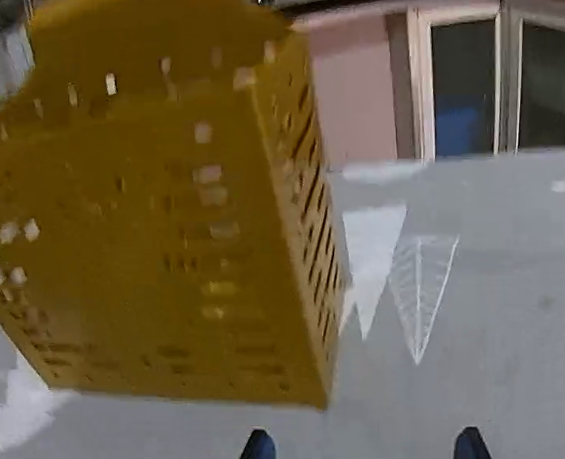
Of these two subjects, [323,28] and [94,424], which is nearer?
[94,424]

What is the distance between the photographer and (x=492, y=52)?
1221mm

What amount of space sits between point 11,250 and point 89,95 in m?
0.08

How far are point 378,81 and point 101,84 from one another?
108.0cm

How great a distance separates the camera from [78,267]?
0.541ft

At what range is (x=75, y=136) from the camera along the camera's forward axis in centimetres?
13.3

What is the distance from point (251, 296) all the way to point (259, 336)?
18mm

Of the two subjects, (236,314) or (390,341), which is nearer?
(236,314)

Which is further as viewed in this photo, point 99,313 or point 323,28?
point 323,28

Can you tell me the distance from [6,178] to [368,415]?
157 millimetres

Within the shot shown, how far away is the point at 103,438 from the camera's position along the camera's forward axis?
7.47 inches

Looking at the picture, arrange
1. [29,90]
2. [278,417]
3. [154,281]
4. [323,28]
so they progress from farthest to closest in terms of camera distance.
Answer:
[323,28] > [29,90] > [278,417] > [154,281]

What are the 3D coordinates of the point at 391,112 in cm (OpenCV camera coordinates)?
(27.9, -31.7, 125.6)

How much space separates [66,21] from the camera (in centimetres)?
18.8

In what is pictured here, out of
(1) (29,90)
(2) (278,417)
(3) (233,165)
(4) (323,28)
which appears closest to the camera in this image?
(3) (233,165)

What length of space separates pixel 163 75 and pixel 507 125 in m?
1.35

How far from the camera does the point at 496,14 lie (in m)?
1.16

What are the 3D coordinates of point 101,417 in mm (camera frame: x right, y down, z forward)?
(-86, 81, 201)

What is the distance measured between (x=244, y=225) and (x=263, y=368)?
6.3 centimetres

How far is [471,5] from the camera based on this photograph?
112.2 centimetres

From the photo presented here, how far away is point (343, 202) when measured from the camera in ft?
0.95

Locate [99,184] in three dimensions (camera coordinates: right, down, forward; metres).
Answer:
(-0.056, -0.015, 0.142)

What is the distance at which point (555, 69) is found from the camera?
1107mm
